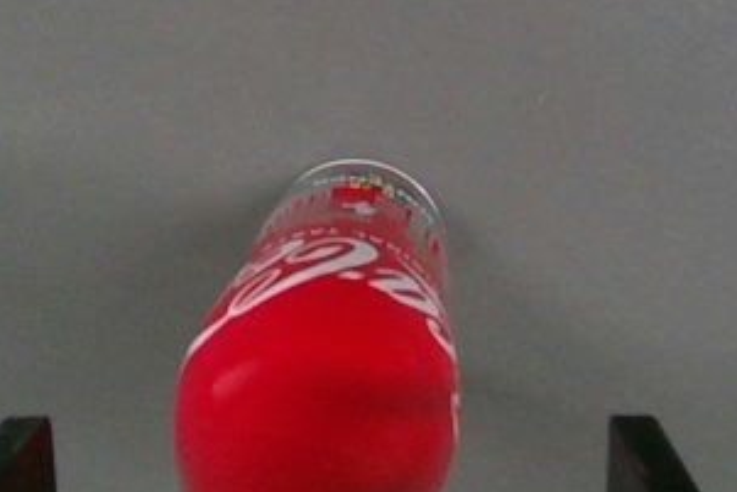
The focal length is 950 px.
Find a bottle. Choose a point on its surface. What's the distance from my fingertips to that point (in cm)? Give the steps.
Where the fingertips would meet: pixel (322, 435), depth ~ 15.5 cm
Bottle: pixel (317, 380), depth ~ 14.8 cm
Ahead = object depth - fingertip depth = 14.8 - 15.5 = -0.7 cm
Right of the fingertips ~ 0.0 cm
Down from the fingertips ~ -1.1 cm
Distance = sqrt(ahead**2 + right**2 + down**2) = sqrt((-0.7)**2 + 0.0**2 + (-1.1)**2) = 1.3 cm
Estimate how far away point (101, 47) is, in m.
0.272
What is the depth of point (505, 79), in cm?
27.2
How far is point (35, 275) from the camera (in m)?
0.281
